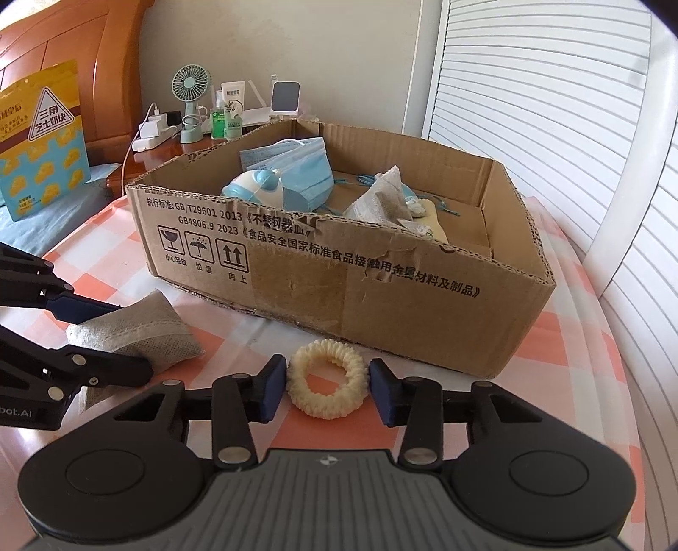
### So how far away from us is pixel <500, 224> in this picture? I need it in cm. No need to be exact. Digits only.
23

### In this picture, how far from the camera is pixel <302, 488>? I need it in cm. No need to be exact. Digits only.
5

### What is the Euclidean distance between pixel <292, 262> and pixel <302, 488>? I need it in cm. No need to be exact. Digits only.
12

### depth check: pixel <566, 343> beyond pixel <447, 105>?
No.

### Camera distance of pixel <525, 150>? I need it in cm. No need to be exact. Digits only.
43

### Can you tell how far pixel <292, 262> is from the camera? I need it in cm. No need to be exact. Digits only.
15

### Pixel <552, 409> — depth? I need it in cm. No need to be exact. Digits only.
14

